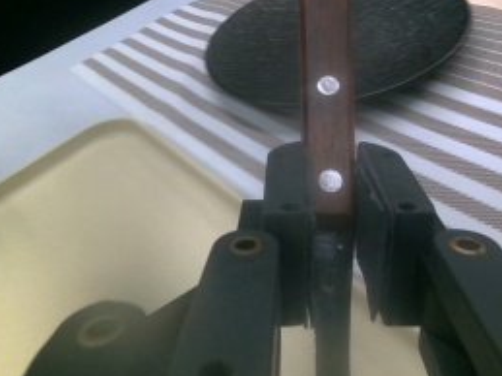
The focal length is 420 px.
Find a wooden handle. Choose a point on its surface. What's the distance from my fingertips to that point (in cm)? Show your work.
Where the fingertips would meet: pixel (325, 177), depth: about 11.2 cm
Wooden handle: pixel (328, 94), depth: about 9.2 cm
Ahead = object depth - fingertip depth = 9.2 - 11.2 = -2.0 cm
Right of the fingertips: about -0.1 cm
Down from the fingertips: about -1.9 cm
Distance = sqrt(ahead^2 + right^2 + down^2) = sqrt((-2.0)^2 + (-0.1)^2 + (-1.9)^2) = 2.8 cm
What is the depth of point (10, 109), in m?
0.388
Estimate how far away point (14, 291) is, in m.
0.227
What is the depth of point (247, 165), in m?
0.266
